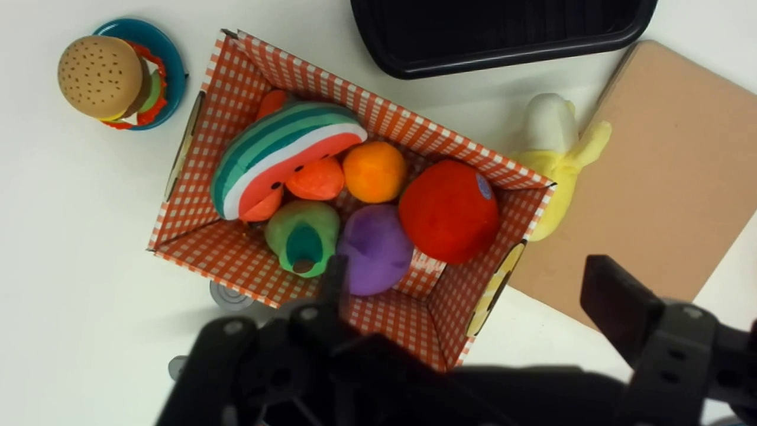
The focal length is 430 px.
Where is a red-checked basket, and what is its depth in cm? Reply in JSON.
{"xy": [421, 312], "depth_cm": 41.1}
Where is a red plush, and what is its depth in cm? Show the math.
Location: (447, 203)
Opposite edges: (425, 170), (474, 255)
Span in pixels = √((474 − 425)² + (255 − 170)²) = 98 px
Physical span ≈ 7.7 cm
Depth = focal length × physical span / span in pixels = 430 × 7.7 / 98 = 33.8 cm
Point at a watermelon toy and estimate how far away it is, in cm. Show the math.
Location: (300, 135)
Opposite edges: (211, 192), (345, 108)
Span in pixels = √((345 − 211)² + (192 − 108)²) = 158 px
Physical span ≈ 11.9 cm
Depth = focal length × physical span / span in pixels = 430 × 11.9 / 158 = 32.4 cm
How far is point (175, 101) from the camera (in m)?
0.394
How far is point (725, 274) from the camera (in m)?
0.422
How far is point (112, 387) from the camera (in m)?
0.466
